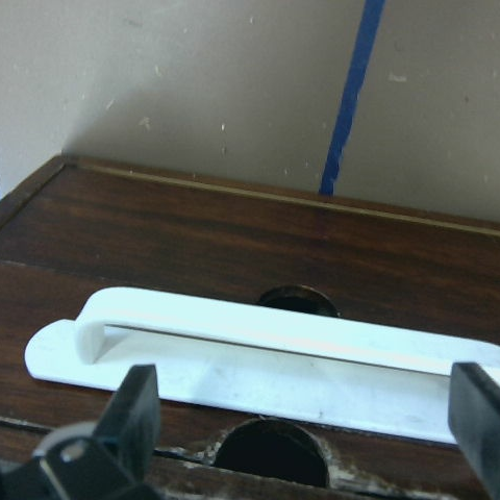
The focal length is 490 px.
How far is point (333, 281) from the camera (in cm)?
25.3
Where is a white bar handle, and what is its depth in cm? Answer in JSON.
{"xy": [292, 335], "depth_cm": 17.2}
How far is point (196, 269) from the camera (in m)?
0.249
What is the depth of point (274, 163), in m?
0.314
